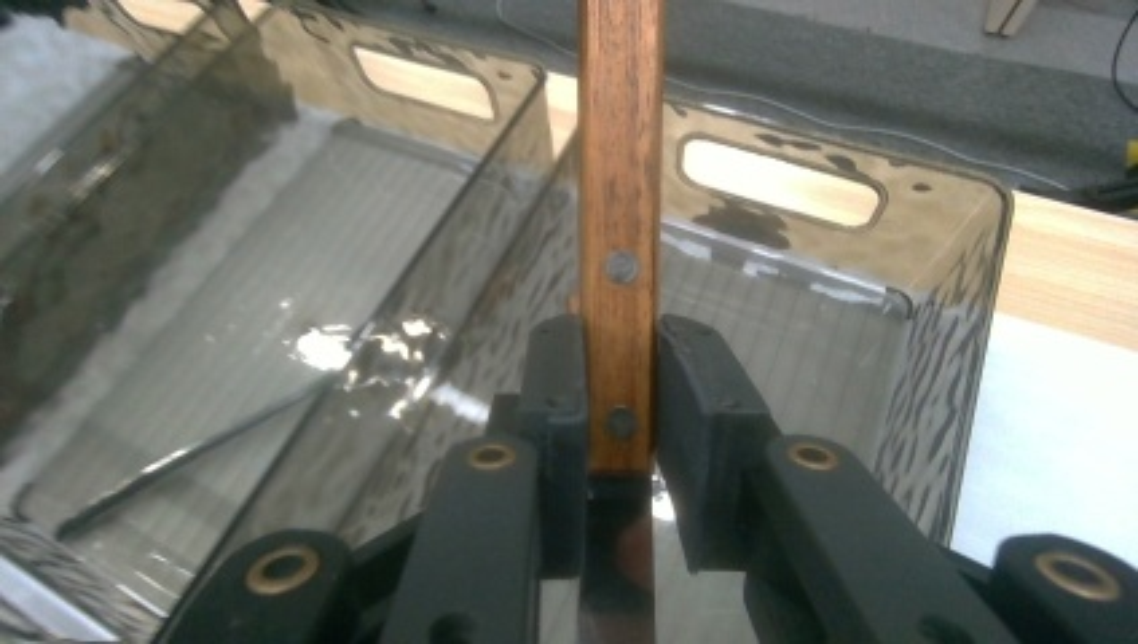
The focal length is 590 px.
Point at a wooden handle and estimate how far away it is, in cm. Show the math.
Position in the image: (634, 175)
Endpoints: (581, 237), (656, 237)
Size in pixels = 656 - 581 = 75 px
Real size ≈ 1.1 cm
Distance = focal length × real size / size in pixels = 590 × 1.1 / 75 = 8.7 cm
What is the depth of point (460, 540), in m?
0.055
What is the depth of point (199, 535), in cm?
24.2
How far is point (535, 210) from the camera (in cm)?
21.6
